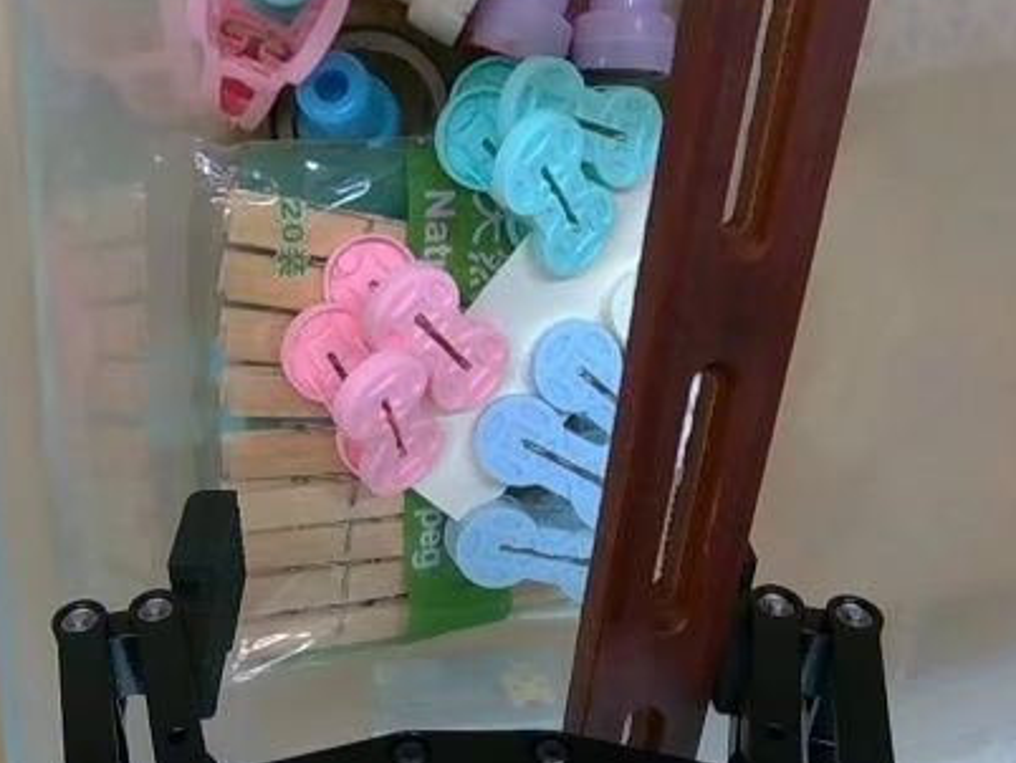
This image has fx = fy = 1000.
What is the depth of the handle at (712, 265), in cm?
12.0
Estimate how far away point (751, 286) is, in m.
0.12
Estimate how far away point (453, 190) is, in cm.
25.9
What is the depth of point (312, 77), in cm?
24.1
